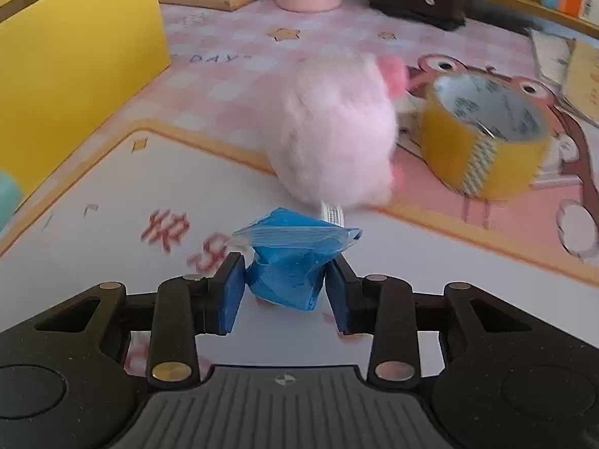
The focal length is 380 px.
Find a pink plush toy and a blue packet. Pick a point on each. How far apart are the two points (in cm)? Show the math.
Pink plush toy: at (331, 123), depth ~ 16.7 cm
Blue packet: at (292, 245), depth ~ 11.8 cm
Gap in the image plane ~ 4.8 cm
Depth gap = 16.7 - 11.8 = 4.9 cm
Total distance = sqrt(gap in the image plane**2 + depth gap**2) = sqrt(4.8**2 + 4.9**2) = 6.9 cm
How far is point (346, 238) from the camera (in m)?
0.124
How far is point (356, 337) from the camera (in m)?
0.156
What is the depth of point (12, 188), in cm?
12.9
